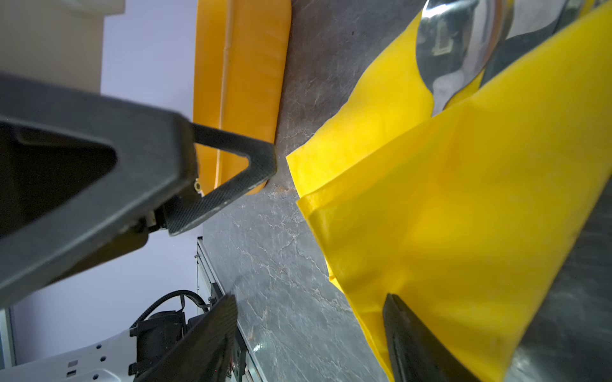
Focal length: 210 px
<question>Camera-to-orange-yellow plastic tub seen at (244, 82) range?
Options: 41 cm | 84 cm | 20 cm | 172 cm</question>
<answer>20 cm</answer>
<question>Camera-to-spoon bowl seen at (457, 49) range?
Options: 2 cm | 9 cm | 20 cm | 4 cm</question>
<answer>9 cm</answer>
<question>Camera-to-point (178, 62) range?
Options: 262 cm | 56 cm | 121 cm | 26 cm</question>
<answer>56 cm</answer>
<question>Camera-to-point (521, 30) range?
Options: 17 cm | 8 cm | 12 cm</question>
<answer>8 cm</answer>
<question>Camera-to-point (524, 258) range?
Options: 8 cm | 17 cm</question>
<answer>8 cm</answer>
<question>Camera-to-point (213, 66) range?
Options: 16 cm | 31 cm</question>
<answer>31 cm</answer>
